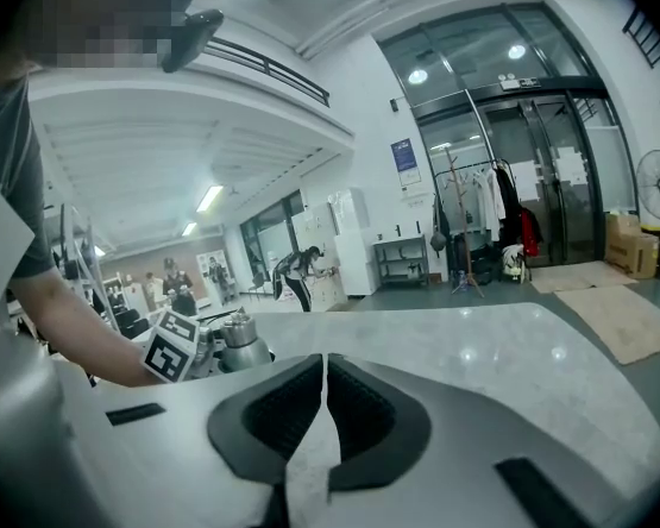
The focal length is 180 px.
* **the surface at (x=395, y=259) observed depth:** 109.4 inches
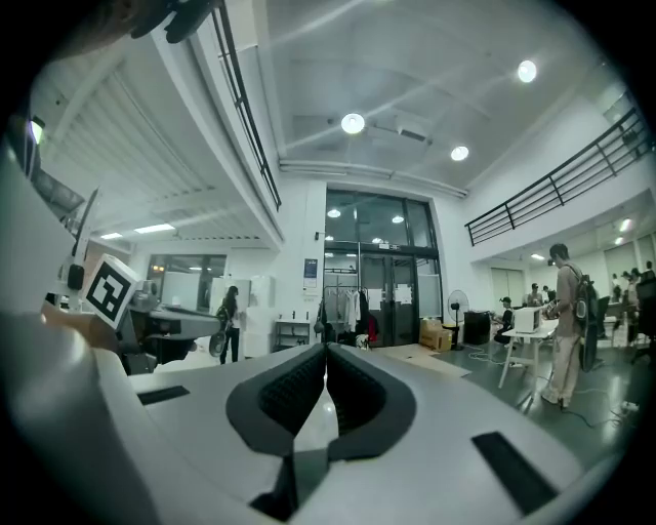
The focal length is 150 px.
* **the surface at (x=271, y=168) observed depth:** 131.7 inches
